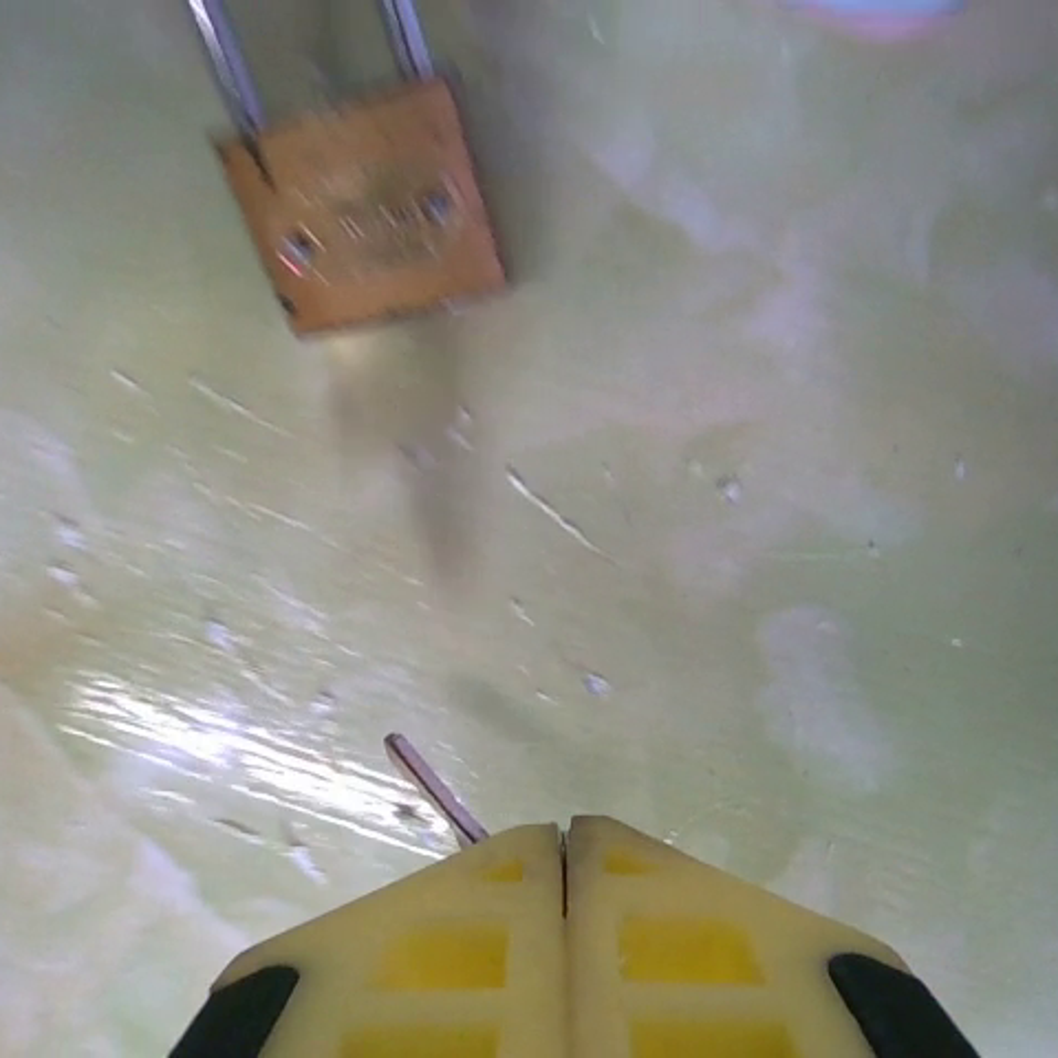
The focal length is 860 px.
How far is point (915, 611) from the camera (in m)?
0.11
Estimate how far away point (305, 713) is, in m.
0.12
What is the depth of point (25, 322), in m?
0.13
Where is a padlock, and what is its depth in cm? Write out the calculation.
Position in the image: (355, 192)
Edges: (228, 178), (459, 113)
Span in pixels = √((459 − 228)² + (178 − 113)²) = 240 px
True span ≈ 2.8 cm
Depth = focal length × true span / span in pixels = 860 × 2.8 / 240 = 10.0 cm
